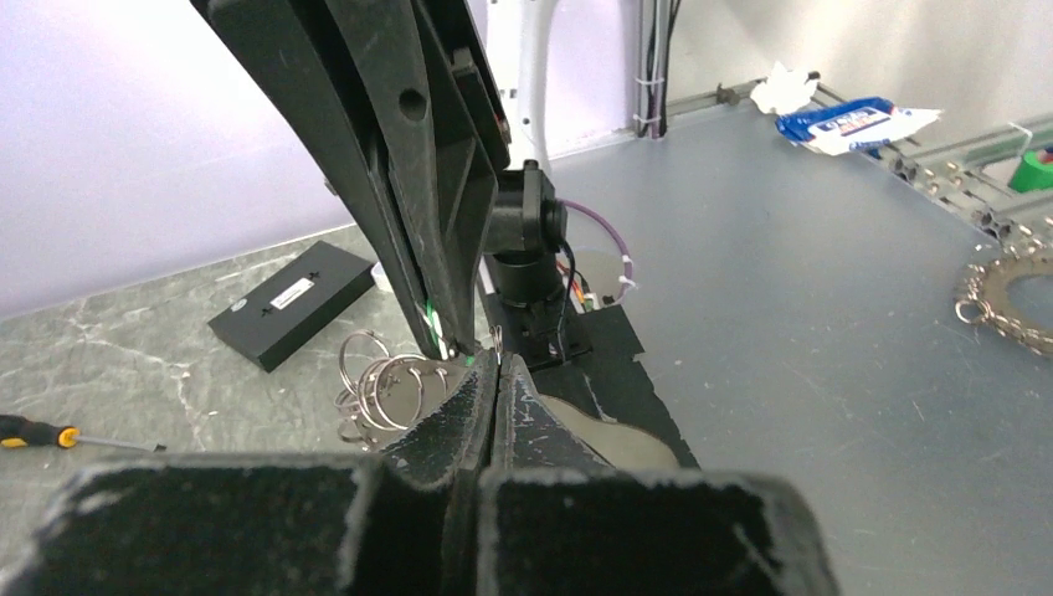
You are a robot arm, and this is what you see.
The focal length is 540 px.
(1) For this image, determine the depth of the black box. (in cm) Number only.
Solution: 55.7
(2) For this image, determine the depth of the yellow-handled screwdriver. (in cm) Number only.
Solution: 50.1
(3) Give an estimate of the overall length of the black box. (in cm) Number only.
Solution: 15.8
